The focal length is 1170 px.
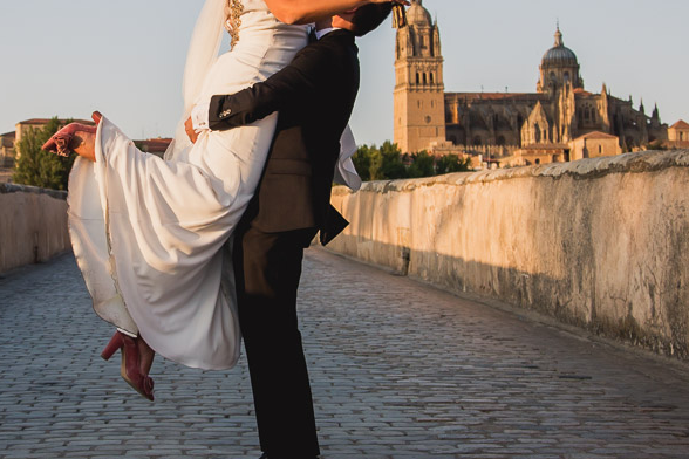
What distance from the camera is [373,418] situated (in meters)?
5.38

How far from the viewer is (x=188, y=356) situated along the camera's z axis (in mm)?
4005

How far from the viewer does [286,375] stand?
3.95 meters

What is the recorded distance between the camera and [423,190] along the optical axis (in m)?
15.6

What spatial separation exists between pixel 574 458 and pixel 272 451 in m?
1.24

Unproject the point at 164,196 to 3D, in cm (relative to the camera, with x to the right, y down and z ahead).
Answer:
(-61, -11, 391)

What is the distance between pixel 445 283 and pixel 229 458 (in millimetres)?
9729

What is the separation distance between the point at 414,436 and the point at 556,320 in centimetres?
496

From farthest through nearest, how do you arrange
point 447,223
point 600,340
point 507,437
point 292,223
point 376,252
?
point 376,252 > point 447,223 > point 600,340 > point 507,437 > point 292,223

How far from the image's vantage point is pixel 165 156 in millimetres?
4239

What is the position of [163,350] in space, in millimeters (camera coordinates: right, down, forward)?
(-616, 412, 3974)

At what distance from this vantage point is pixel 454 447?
474 centimetres

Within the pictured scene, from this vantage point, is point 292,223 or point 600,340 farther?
point 600,340

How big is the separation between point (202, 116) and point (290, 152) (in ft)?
1.17

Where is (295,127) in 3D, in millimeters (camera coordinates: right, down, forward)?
(-164, -344, 3924)

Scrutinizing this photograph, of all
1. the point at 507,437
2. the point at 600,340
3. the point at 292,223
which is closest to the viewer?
the point at 292,223

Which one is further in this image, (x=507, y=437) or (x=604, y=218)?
(x=604, y=218)

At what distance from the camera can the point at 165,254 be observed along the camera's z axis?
391 centimetres

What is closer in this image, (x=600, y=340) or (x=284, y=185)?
(x=284, y=185)

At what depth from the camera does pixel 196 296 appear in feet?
13.3

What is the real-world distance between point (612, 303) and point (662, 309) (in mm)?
984

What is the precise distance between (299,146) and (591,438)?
1.90 m

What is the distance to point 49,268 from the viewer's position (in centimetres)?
1842
